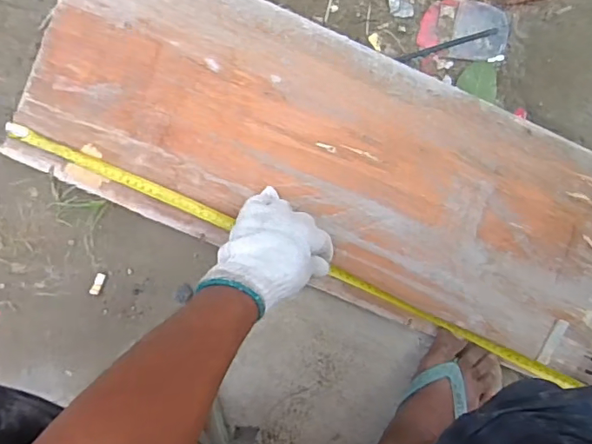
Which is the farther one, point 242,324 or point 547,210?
point 547,210

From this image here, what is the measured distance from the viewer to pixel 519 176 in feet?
1.98

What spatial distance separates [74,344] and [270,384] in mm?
270

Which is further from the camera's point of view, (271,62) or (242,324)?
(271,62)

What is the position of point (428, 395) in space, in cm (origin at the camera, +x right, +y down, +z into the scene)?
(16.4, 21.3, 59.6)

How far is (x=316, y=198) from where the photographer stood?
25.40 inches

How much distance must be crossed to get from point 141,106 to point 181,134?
2.33 inches

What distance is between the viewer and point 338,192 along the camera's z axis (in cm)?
64.3

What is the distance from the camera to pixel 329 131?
63.6 cm

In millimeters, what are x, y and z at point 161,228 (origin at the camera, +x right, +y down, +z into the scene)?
(-172, 9, 703)

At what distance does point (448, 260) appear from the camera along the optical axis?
2.057 feet

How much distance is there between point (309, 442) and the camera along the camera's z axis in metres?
0.68

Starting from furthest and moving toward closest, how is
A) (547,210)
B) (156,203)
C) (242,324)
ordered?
(156,203) > (547,210) > (242,324)

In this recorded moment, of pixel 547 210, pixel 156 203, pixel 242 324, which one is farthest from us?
pixel 156 203

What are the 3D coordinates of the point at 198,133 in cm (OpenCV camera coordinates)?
(-11.7, -11.3, 66.2)

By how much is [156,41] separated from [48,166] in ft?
0.69

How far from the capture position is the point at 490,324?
2.047ft

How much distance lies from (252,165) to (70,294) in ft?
1.01

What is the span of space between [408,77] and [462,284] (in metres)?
0.27

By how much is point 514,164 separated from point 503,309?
0.623 feet

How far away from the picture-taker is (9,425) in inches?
14.40

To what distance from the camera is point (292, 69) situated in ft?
2.07

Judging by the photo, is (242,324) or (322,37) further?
(322,37)
